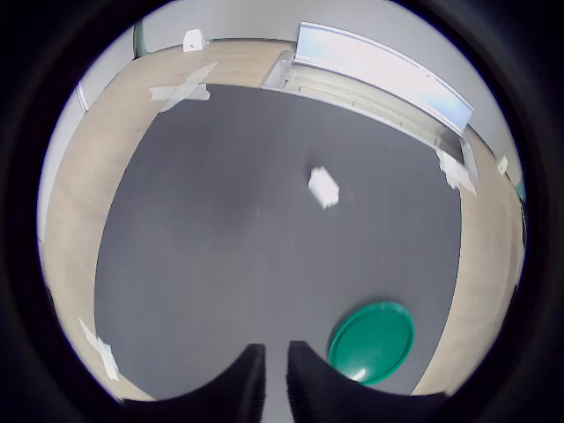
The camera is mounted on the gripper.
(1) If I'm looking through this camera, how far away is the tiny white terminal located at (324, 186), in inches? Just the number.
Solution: 7.7
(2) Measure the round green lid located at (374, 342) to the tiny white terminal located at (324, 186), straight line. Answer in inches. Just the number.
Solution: 5.7
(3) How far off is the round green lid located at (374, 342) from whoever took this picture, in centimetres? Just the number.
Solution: 17.7
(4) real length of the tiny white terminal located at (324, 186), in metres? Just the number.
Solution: 0.033
